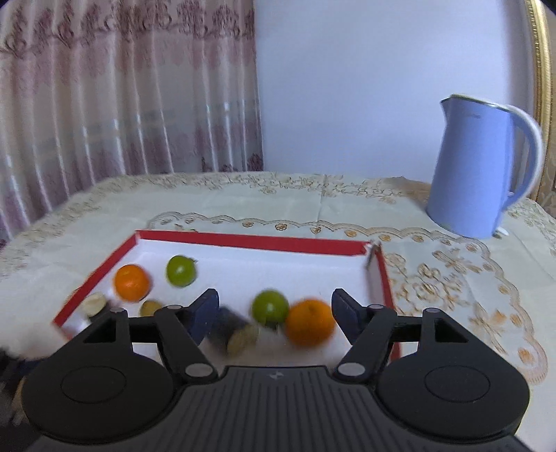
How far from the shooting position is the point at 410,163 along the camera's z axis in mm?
897

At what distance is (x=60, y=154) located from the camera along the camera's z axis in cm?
58.4

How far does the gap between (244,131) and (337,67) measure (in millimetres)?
566

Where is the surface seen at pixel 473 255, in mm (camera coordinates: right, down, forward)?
(290, 35, 300)

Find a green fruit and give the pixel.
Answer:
(270, 308)

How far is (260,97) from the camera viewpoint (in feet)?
3.803

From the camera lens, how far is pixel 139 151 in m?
0.879

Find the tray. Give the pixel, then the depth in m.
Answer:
[250, 242], 0.301 m

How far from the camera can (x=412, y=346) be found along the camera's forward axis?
0.578ft

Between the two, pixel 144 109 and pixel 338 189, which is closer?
pixel 338 189

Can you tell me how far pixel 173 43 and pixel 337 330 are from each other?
106.0cm

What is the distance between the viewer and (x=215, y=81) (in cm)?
101.7

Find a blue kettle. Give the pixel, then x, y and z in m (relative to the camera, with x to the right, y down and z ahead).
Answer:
[480,167], at (0.313, -0.098, 0.300)

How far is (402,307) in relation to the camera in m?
0.238

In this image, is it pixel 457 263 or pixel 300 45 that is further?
pixel 300 45

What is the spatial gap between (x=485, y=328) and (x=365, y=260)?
16.3 cm

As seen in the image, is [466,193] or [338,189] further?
[338,189]

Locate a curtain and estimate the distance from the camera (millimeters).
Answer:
(122, 87), 705 millimeters

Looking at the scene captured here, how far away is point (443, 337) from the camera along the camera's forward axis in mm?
72

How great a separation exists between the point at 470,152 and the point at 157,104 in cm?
96.5

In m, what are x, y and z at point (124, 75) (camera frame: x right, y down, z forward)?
(-0.551, -0.566, 0.705)
